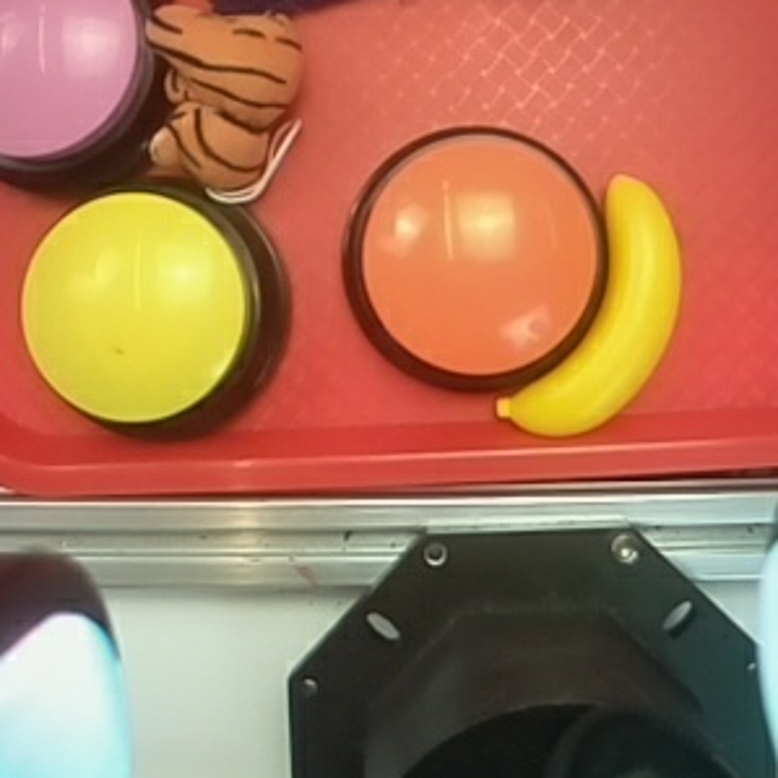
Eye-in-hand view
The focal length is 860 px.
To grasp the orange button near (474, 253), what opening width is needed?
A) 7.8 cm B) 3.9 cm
A) 7.8 cm
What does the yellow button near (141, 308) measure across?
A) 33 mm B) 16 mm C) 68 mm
C) 68 mm
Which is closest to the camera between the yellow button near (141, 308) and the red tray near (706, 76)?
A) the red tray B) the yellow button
B) the yellow button
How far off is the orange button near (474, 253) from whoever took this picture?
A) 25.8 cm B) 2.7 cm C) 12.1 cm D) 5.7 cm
A) 25.8 cm
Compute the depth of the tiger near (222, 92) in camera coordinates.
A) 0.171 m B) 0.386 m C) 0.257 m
C) 0.257 m
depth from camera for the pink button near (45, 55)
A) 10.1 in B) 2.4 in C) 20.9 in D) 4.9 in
A) 10.1 in
